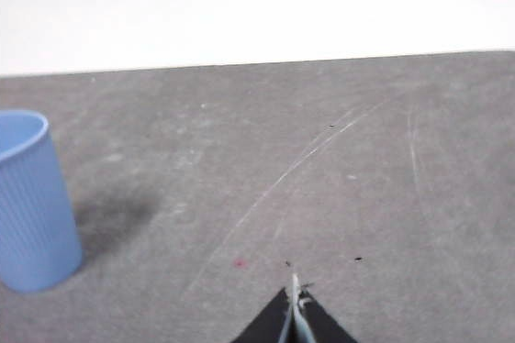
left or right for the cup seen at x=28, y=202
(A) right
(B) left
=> B
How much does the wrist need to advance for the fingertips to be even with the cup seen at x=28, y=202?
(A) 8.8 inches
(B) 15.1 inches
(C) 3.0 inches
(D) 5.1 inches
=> D
